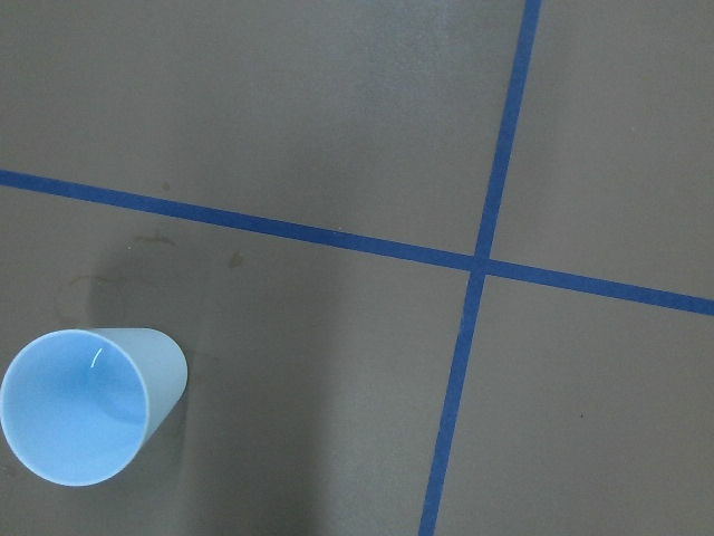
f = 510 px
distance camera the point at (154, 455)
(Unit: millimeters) 336 millimeters
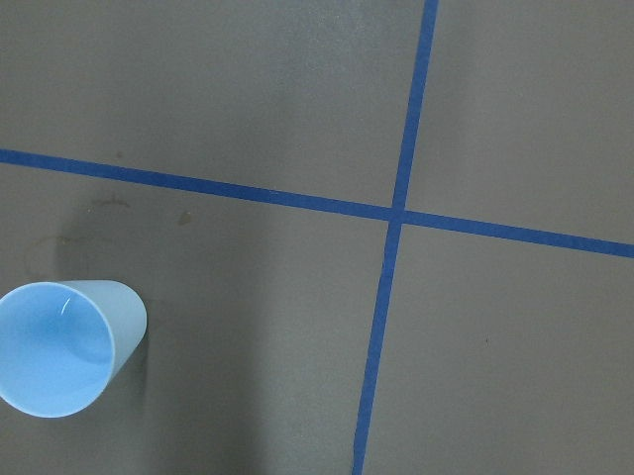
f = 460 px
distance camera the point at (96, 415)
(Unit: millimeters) 342 millimeters
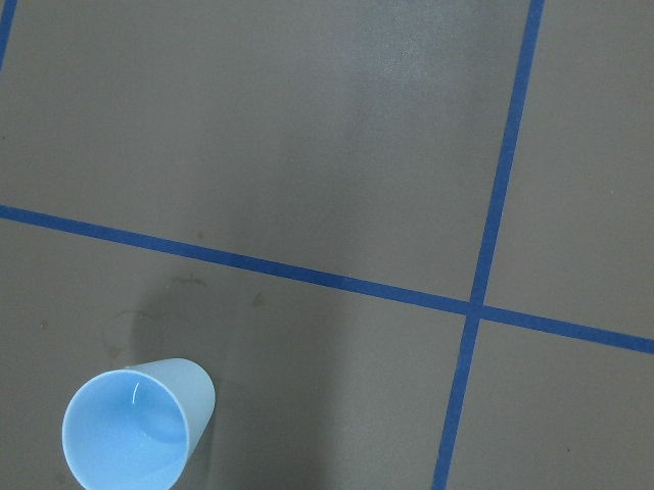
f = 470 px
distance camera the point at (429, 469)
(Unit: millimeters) 336 millimeters
